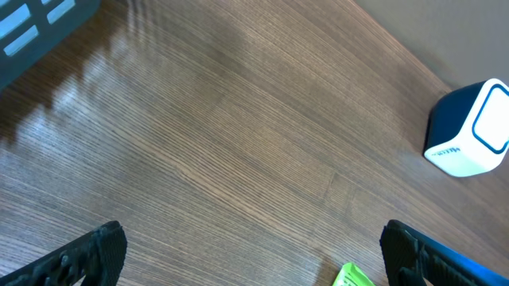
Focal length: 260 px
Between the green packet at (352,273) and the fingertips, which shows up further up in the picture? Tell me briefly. In the picture, the fingertips appear further up.
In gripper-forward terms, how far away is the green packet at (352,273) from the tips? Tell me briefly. About 113 millimetres along the axis.
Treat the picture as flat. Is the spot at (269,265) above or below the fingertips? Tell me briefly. The spot at (269,265) appears below the fingertips in the picture.
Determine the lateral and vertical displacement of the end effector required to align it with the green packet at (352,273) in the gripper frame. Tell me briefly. It needs 104 millimetres right and 171 millimetres down.
